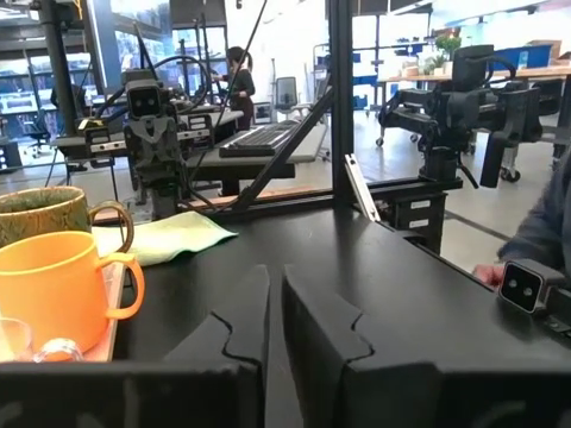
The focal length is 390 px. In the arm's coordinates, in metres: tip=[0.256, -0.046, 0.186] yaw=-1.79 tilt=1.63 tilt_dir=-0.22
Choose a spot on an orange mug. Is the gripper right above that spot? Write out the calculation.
Orange mug: at (39, 275)
Spot straight below the gripper: below the picture
Offset right in the picture ≈ -0.161 m
Offset up in the picture ≈ 0.152 m
Picture right, in the arm's axes = (cos(yaw), sin(yaw)) = (cos(-1.79), sin(-1.79)) = (-0.217, -0.976)
Picture up, in the arm's axes = (-sin(yaw), cos(yaw)) = (0.976, -0.217)
Move = offset right · picture right + offset up · picture up = -0.161 · (-0.217, -0.976) + 0.152 · (0.976, -0.217) = (0.183, 0.124) m
Target = tip + move = (0.256, -0.046) + (0.183, 0.124) = (0.439, 0.078) m
Distance to move = √(0.183² + 0.124²) = 0.221 m
Lined up (within 0.02 m)? 0.221 ≥ 0.02, so no
